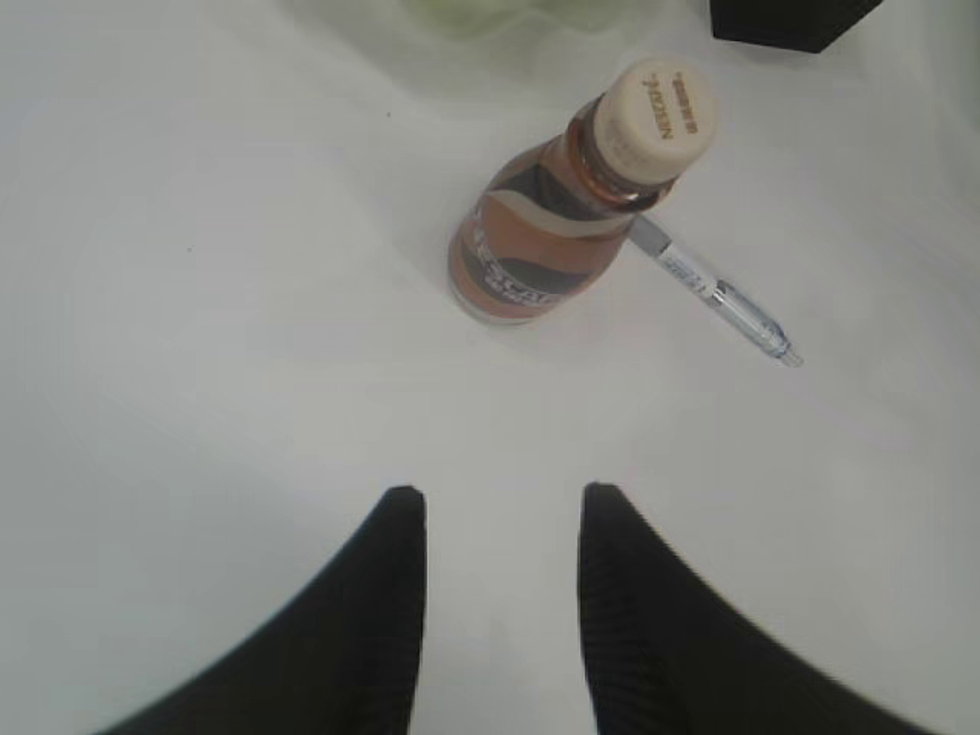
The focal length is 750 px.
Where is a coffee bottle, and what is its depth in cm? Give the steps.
Pixel: (553, 218)
Edges: (538, 146), (627, 235)
Apparent size = √((627 − 538)² + (235 − 146)²) = 126 px
Physical size ≈ 4.3 cm
Depth = focal length × physical size / apparent size = 750 × 4.3 / 126 = 25.6 cm
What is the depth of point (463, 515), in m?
0.337
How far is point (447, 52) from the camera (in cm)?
38.0
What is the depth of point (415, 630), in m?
0.108
